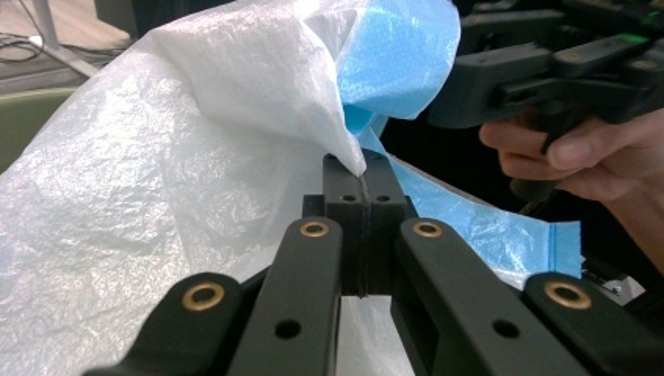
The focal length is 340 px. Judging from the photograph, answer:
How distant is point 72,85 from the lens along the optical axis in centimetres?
155.3

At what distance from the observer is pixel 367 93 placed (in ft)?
0.366

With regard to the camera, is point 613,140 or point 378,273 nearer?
point 378,273

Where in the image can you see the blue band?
(400, 55)

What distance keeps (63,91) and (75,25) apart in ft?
7.980

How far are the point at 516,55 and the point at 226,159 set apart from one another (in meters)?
0.118

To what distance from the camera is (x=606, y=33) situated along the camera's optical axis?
0.470 feet

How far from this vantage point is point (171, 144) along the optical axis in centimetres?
14.3

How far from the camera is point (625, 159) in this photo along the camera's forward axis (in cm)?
17.7

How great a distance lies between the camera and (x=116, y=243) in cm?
13.0

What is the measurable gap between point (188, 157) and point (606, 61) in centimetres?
16.4

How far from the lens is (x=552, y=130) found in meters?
0.150

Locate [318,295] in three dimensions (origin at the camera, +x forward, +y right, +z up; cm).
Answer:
(6.0, -0.2, -1.9)

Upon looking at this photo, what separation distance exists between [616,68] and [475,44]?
0.185 ft

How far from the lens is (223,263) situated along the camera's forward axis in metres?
0.137

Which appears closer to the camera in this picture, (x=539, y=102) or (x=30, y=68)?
(x=539, y=102)

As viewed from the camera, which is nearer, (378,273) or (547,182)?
(378,273)

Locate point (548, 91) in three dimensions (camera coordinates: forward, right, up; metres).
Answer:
(0.128, 0.082, 0.037)
